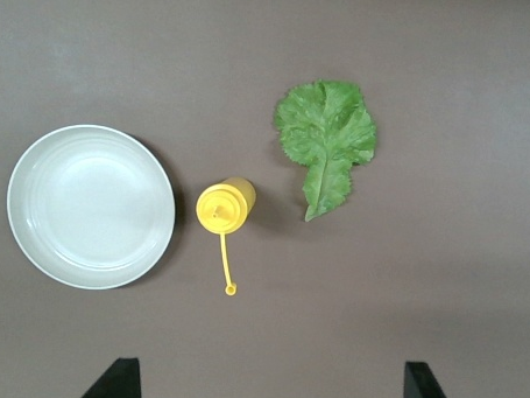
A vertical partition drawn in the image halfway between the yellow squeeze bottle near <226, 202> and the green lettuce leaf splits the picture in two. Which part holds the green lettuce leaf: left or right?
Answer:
Right.
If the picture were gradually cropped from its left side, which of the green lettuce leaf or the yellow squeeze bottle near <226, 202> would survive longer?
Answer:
The green lettuce leaf.
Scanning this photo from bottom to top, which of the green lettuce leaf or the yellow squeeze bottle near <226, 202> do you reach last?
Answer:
The green lettuce leaf.
